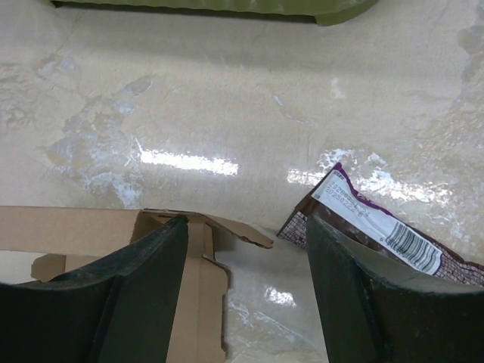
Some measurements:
**Question:** With the picture turned half a revolution, where would the gripper lie relative to the brown-and-purple packet located at (333, 200), right or left?
**Answer:** right

**Question:** Does a leftward nudge carry the box located at (76, 236) toward the centre or away from the centre of the image?
**Answer:** away from the centre

